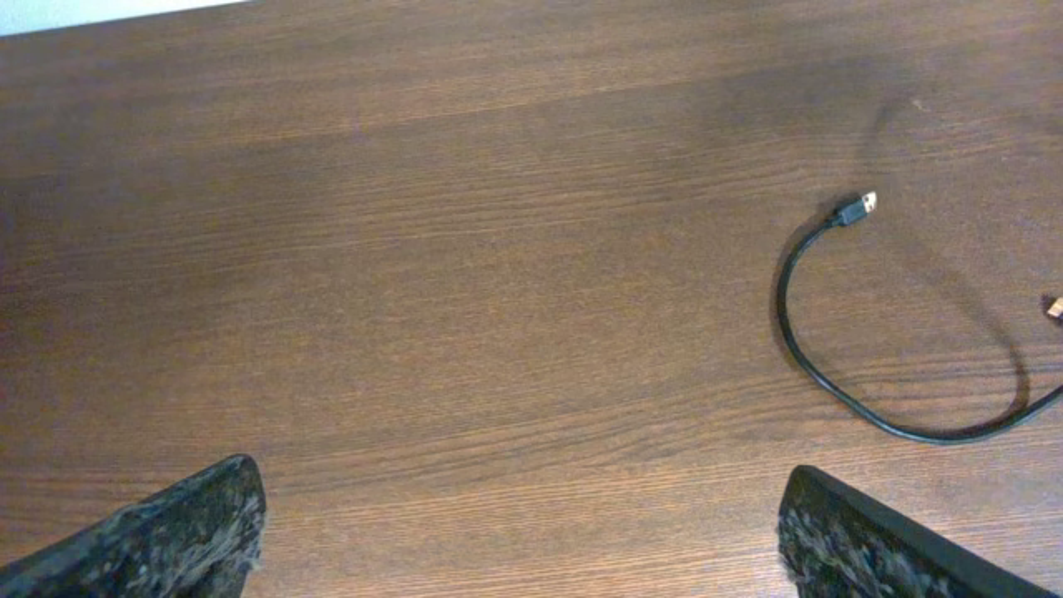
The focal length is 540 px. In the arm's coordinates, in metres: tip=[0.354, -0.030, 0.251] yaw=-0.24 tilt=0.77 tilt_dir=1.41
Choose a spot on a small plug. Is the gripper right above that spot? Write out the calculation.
Small plug: at (854, 210)
Where the gripper would land: (559, 479)
Error right in the picture ≈ 0.206 m
Error up in the picture ≈ 0.180 m
Picture right, in the arm's axes = (cos(yaw), sin(yaw)) = (cos(-0.24), sin(-0.24)) = (0.971, -0.238)
Picture up, in the arm's axes = (-sin(yaw), cos(yaw)) = (0.238, 0.971)
Move = error right × picture right + error up × picture up = 0.206 × (0.971, -0.238) + 0.180 × (0.238, 0.971) = (0.243, 0.126) m
New position = tip + move = (0.354, -0.030) + (0.243, 0.126) = (0.597, 0.096) m
Length of the move = √(0.243² + 0.126²) = 0.274 m
Lined up (within 0.02 m)? 0.274 ≥ 0.02, so no
